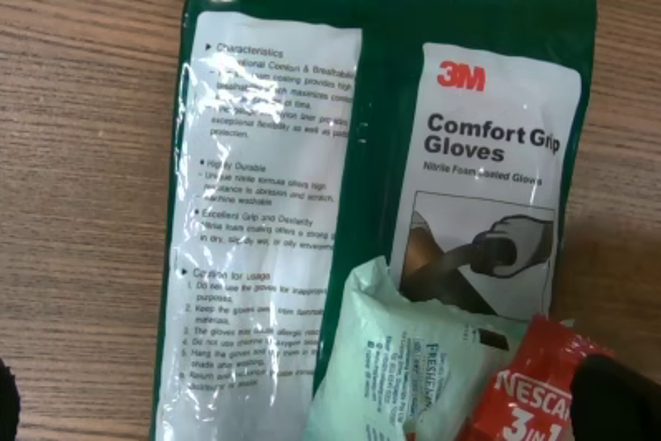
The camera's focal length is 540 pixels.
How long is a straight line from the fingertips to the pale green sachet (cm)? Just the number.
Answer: 5.7
